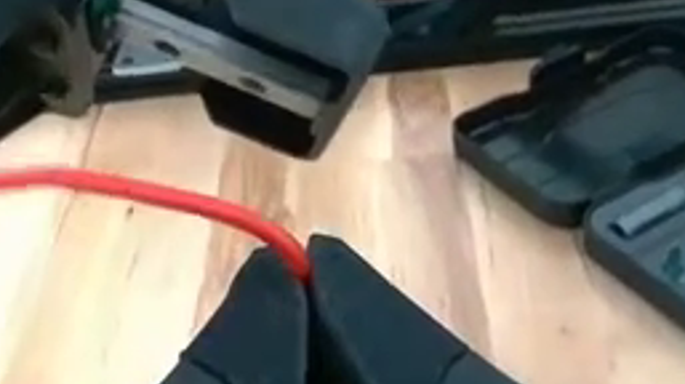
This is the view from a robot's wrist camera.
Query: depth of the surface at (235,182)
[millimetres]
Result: about 497 millimetres
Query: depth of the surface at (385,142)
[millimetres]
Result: about 511 millimetres
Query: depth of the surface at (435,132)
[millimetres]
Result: about 512 millimetres
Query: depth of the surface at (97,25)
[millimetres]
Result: about 171 millimetres
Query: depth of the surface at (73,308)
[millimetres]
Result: about 432 millimetres
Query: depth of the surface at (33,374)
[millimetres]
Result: about 401 millimetres
